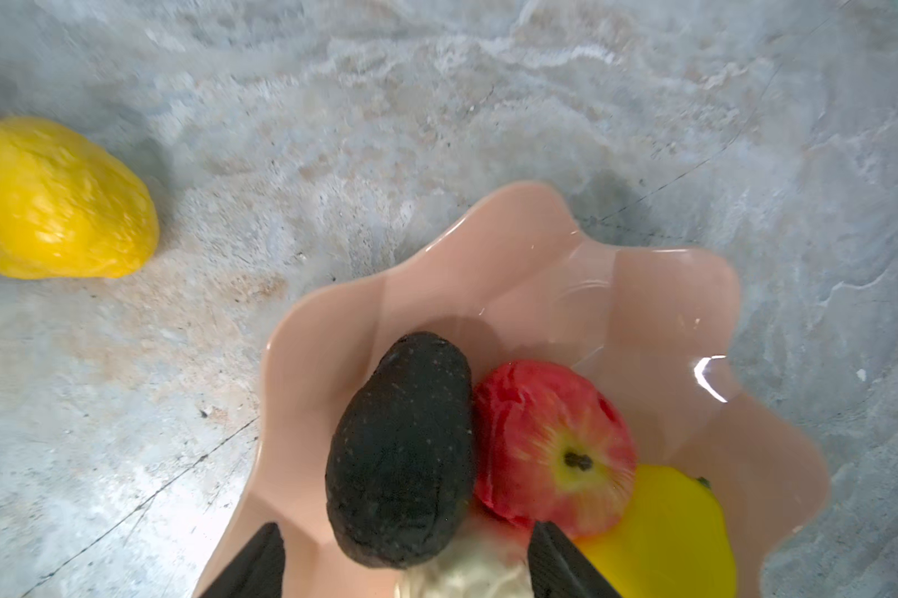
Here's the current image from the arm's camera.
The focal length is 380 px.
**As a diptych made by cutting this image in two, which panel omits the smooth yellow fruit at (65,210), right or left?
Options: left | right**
right

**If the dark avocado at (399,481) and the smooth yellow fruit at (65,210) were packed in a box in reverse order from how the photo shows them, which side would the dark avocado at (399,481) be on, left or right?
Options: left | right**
left

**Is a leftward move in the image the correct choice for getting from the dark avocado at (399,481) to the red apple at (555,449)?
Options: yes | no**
no

